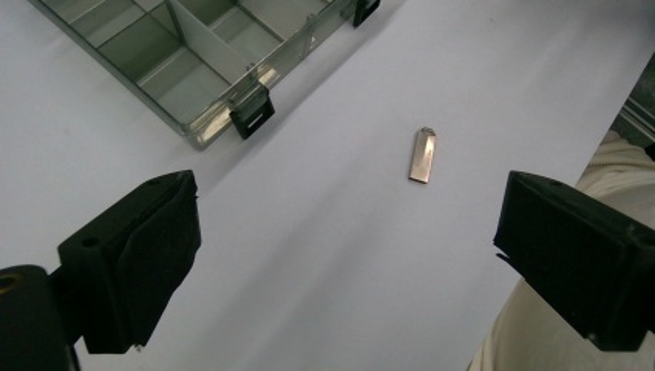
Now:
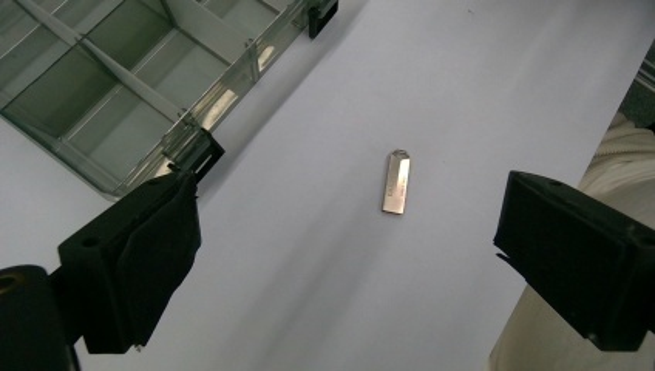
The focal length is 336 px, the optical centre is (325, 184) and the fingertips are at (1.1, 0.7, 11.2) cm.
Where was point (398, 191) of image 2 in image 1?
[424, 162]
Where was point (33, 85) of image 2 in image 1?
[125, 31]
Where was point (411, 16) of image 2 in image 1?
[441, 18]
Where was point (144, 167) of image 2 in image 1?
[215, 108]
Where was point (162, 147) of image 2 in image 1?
[232, 93]
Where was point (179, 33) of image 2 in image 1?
[240, 10]
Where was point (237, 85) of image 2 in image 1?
[290, 57]
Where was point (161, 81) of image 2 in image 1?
[231, 40]
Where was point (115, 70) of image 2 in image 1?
[191, 27]
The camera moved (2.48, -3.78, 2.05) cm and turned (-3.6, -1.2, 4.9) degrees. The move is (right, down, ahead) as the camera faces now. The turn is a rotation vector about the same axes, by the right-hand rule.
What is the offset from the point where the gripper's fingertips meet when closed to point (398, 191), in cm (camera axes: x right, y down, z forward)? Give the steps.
Same point in image 1: (424, 162)
Lens distortion: small
Without the rotation = (424, 162) rotated by (3.6, 1.2, -4.9) degrees = (429, 132)
Parallax in y = 132 - 191 = -59 px
Pixels from centre = 132 - 184 = -52 px
Depth = (focal length * move down - pixels from centre * move ahead) / parallax = (336 * (-3.78) - (-52) * 2.05) / (-59) = (-1270.08 - (-106.6)) / (-59) = -1163.48 / (-59) = 19.7 cm
Right of the camera = (x - centre x) * depth / focal length = (398 - 325) * 19.7 / 336 = 4.3 cm
Down from the camera = (y - centre y) * depth / focal length = (191 - 184) * 19.7 / 336 = 0.4 cm
Offset = (right, down, depth) - fingertips = (4.3, 0.4, 19.7) - (1.1, 0.7, 11.2) = (3.2, -0.3, 8.5) cm
Between the fingers? no
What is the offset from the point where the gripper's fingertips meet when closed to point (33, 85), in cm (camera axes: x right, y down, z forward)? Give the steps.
Same point in image 1: (125, 31)
Lens distortion: small
Without the rotation = (125, 31) rotated by (3.6, 1.2, -4.9) degrees = (115, 25)
Parallax in x = 115 - 33 = 82 px
Pixels from centre = 115 - 325 = -210 px
Depth = (focal length * move right - pixels from centre * move ahead) / parallax = (336 * 2.48 - (-210) * 2.05) / 82 = (833.28 - (-430.5)) / 82 = 1263.78 / 82 = 15.4 cm
Right of the camera: about -13.6 cm
Down from the camera: about -4.6 cm
Offset = (right, down, depth) - fingertips = (-13.6, -4.6, 15.4) - (1.1, 0.7, 11.2) = (-14.7, -5.3, 4.2) cm
Between the fingers? no
